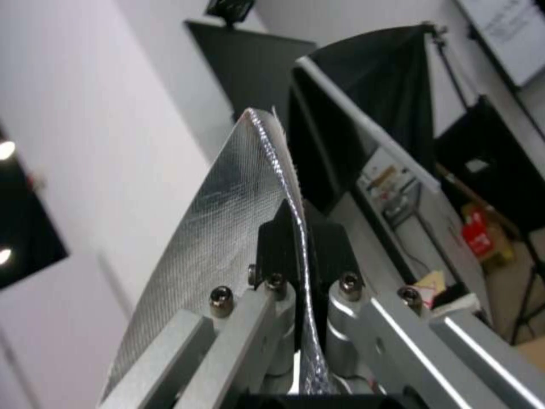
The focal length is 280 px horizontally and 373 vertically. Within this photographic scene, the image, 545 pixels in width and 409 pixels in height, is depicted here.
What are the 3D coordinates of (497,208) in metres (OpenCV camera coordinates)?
(1.823, 0.010, 2.215)

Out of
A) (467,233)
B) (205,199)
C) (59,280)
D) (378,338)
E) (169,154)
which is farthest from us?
(467,233)

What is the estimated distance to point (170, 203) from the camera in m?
1.006

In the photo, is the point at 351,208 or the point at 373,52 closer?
the point at 373,52

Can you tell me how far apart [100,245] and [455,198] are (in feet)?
8.588

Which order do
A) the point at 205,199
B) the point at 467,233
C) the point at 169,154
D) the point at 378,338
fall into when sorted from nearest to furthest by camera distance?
the point at 378,338 → the point at 205,199 → the point at 169,154 → the point at 467,233

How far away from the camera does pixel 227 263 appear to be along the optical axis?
162 millimetres

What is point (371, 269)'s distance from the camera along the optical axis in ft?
4.111

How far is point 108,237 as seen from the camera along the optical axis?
1.284m

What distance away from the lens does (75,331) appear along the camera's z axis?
1.223 m

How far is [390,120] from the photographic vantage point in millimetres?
1049

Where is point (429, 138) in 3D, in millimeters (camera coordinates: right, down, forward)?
(596, -193, 1041)

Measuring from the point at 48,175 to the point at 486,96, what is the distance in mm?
2817

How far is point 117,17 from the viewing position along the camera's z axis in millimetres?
861

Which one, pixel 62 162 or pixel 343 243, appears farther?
pixel 62 162

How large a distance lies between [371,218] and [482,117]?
1.465 meters

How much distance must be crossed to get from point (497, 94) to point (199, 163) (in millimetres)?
2207

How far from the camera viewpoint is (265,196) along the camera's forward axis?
159 millimetres

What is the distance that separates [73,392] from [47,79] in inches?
38.66

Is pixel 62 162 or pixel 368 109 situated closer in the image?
pixel 368 109

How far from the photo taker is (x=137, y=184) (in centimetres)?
106.6

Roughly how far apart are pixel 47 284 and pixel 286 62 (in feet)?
4.147

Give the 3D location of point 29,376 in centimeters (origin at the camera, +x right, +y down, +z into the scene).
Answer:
(-95.7, 50.2, 107.8)
